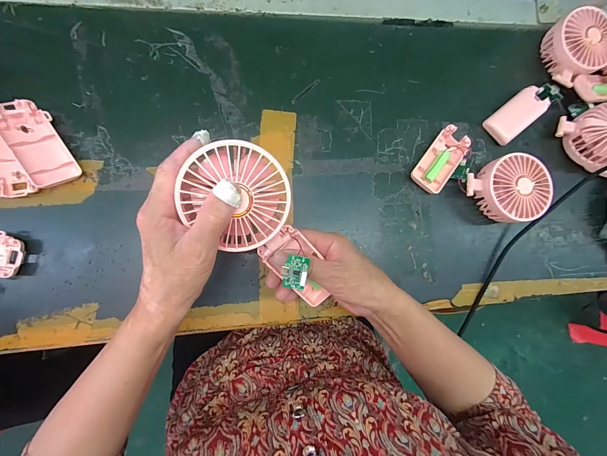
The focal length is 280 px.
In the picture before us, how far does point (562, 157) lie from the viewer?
41.5 centimetres

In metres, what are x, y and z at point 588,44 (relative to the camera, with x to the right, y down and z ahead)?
(0.395, -0.254, 0.388)

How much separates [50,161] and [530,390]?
5.867 ft

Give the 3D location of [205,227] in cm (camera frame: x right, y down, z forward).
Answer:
(-6.9, 0.0, 19.6)

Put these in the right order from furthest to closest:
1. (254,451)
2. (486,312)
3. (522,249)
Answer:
(486,312), (522,249), (254,451)

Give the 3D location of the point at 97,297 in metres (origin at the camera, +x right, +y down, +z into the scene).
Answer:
(-0.235, 0.079, 0.318)

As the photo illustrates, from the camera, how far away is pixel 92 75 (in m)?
0.34

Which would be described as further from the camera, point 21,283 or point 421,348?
point 21,283

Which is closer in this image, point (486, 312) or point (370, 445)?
point (370, 445)

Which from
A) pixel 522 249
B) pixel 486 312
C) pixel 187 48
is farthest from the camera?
pixel 486 312

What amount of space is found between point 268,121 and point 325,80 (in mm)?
97

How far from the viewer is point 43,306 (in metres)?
0.31

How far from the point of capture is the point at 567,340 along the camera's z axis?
1.32 meters

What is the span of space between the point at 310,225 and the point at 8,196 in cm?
33.4

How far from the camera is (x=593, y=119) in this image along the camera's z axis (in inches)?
14.93

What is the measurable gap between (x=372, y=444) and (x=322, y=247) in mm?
160

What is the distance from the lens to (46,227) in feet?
1.06

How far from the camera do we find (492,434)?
0.811 ft

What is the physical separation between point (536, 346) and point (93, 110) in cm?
173.6

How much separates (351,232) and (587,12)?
44.4 centimetres

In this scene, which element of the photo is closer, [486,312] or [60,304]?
[60,304]

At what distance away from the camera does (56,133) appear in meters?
0.32

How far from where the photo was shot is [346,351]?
14.65 inches
